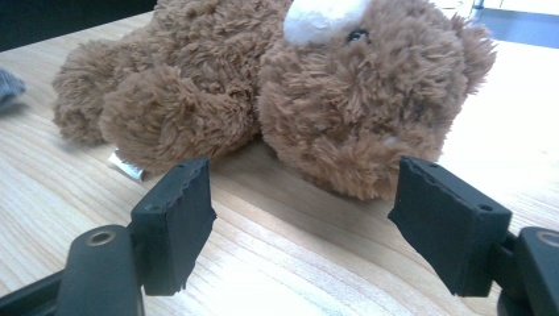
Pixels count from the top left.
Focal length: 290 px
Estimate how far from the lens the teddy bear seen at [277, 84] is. about 16 centimeters
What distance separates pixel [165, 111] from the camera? about 16 centimeters
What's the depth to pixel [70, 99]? about 22 centimeters
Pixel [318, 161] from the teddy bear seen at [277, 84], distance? about 5 centimeters
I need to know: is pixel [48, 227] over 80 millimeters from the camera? yes
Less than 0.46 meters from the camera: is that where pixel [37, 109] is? yes
